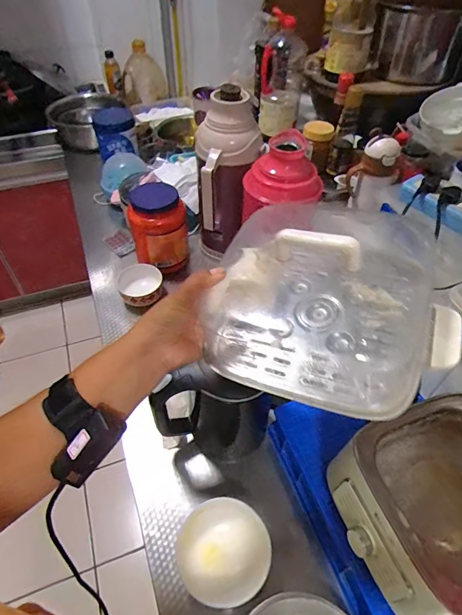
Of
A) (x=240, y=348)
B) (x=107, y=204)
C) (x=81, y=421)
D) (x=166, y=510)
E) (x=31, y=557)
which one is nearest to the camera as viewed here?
(x=81, y=421)

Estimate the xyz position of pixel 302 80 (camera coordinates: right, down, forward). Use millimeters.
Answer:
(188, -594, 1020)

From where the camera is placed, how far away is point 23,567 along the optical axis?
518 millimetres

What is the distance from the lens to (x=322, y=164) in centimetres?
96.7

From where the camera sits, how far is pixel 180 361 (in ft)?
1.29

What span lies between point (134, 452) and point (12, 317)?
141.6 centimetres

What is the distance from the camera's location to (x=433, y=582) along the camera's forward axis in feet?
1.37

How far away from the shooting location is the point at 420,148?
2.831 ft

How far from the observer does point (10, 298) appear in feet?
5.59

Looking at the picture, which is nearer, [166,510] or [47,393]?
[47,393]

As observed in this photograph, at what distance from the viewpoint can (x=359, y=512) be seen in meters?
0.49

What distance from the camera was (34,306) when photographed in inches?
71.62

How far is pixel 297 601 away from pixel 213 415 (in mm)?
286

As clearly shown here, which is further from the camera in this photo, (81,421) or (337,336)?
(337,336)

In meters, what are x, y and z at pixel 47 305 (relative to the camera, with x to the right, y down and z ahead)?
(-0.872, -0.009, 1.863)

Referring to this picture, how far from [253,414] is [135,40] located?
51.59 inches

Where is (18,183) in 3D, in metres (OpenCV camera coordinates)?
(-0.749, -0.436, 1.379)

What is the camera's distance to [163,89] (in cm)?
152.5

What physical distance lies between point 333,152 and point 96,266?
122.9 cm

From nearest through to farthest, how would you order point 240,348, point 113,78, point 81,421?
point 81,421, point 240,348, point 113,78

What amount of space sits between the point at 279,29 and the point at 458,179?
1.684ft

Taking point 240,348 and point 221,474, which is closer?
point 240,348

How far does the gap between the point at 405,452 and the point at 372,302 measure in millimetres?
264
